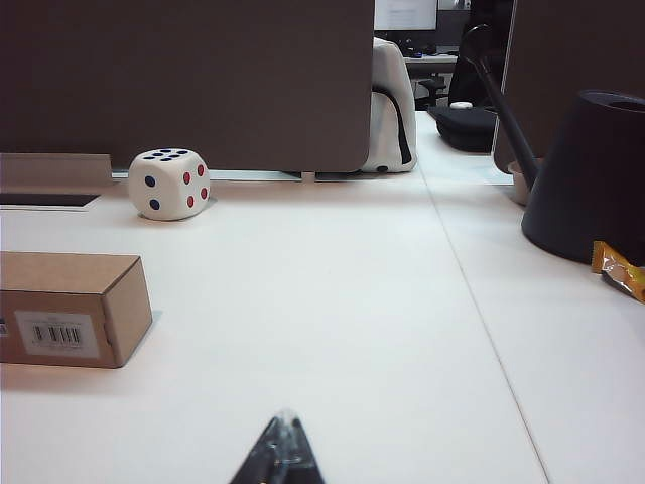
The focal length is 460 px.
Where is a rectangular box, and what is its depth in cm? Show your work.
Pixel: (75, 310)
Edge pixels: (73, 365), (77, 254)
Size in the image = √((77 − 73)² + (365 − 254)²) = 111 px
Actual size ≈ 9.0 cm
Depth = focal length × actual size / size in the image = 460 × 9.0 / 111 = 37.3 cm
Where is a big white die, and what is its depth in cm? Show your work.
Pixel: (168, 184)
Edge pixels: (168, 148), (168, 220)
Size in the image = 220 − 148 = 72 px
Actual size ≈ 10.2 cm
Depth = focal length × actual size / size in the image = 460 × 10.2 / 72 = 65.2 cm
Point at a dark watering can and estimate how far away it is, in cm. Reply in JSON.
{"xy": [588, 194], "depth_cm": 50.2}
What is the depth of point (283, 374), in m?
0.354
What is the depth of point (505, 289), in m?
0.467
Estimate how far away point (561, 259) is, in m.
0.528
